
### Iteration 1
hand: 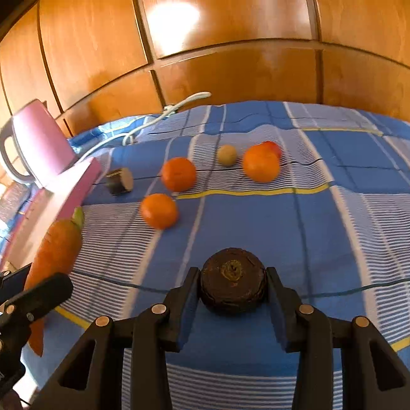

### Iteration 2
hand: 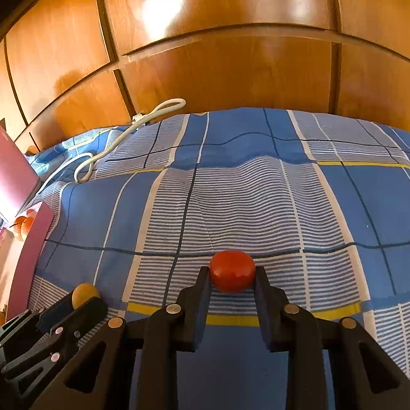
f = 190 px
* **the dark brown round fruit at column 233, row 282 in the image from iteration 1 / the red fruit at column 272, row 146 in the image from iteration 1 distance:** 16 cm
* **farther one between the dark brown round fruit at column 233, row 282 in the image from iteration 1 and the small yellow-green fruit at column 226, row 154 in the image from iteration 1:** The small yellow-green fruit
